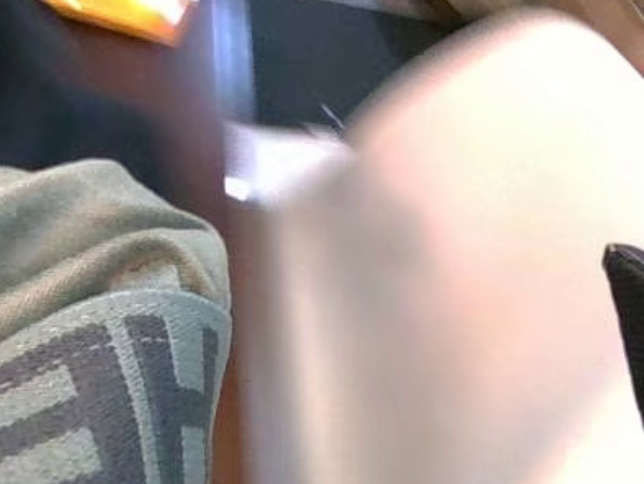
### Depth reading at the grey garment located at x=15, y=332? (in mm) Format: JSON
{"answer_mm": 100}

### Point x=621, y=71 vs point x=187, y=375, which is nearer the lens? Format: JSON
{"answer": "point x=187, y=375"}

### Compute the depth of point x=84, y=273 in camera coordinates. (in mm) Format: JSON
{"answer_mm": 115}

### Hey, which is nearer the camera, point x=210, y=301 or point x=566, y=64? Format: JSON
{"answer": "point x=210, y=301"}

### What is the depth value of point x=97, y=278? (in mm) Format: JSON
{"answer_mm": 116}

